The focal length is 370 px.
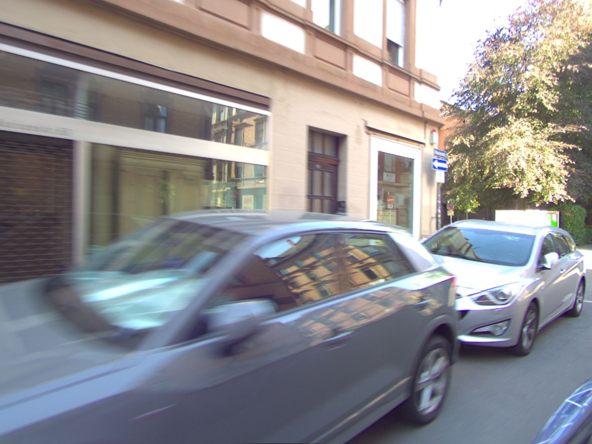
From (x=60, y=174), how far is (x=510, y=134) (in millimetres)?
24143

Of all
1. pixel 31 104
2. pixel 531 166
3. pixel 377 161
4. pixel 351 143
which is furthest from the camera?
pixel 531 166

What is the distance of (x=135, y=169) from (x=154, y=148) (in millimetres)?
516

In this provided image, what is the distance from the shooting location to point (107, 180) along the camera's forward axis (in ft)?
16.7

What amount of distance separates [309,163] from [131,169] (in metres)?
3.51

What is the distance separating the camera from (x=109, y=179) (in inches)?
202

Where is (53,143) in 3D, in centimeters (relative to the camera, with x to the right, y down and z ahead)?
(-317, -99, 467)

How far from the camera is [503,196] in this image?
29543 mm

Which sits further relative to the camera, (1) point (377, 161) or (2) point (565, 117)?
(2) point (565, 117)

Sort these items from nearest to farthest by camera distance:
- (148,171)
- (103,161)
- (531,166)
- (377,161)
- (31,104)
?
(31,104) < (103,161) < (148,171) < (377,161) < (531,166)

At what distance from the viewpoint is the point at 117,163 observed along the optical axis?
5.24m

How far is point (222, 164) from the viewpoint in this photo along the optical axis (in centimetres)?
756

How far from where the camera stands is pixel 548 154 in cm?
2032

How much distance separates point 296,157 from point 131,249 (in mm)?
5012

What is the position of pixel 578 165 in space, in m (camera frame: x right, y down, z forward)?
(15.31, -2.97, 20.52)

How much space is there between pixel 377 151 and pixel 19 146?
22.2ft

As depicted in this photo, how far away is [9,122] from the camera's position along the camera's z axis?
3.98 m

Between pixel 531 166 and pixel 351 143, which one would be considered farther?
pixel 531 166

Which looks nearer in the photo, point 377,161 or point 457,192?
point 377,161

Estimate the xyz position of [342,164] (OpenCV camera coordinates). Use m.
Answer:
(1.00, -1.20, 7.98)

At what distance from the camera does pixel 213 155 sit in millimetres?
5706

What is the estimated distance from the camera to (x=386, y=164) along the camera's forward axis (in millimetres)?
10411

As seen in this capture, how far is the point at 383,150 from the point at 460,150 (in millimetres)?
20159
